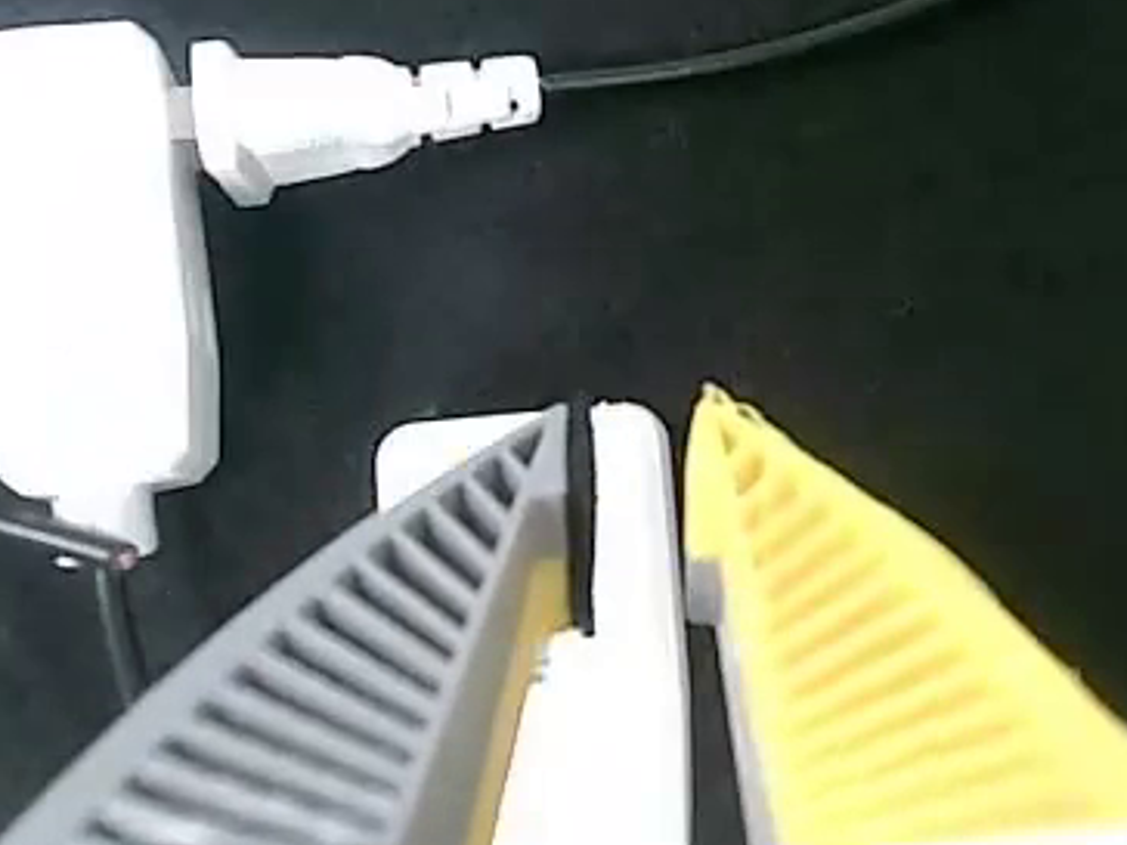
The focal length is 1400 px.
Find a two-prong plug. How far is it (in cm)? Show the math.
Location: (332, 100)
Endpoints: (193, 123), (524, 123)
Span in the image = 524 − 193 = 331 px
Actual span ≈ 3.9 cm
Depth = focal length × actual span / span in the image = 1400 × 3.9 / 331 = 16.5 cm
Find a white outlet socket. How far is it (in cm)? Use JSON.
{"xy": [602, 744], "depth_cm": 14.5}
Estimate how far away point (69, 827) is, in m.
0.08
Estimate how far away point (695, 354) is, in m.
0.17
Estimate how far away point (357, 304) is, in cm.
17.5
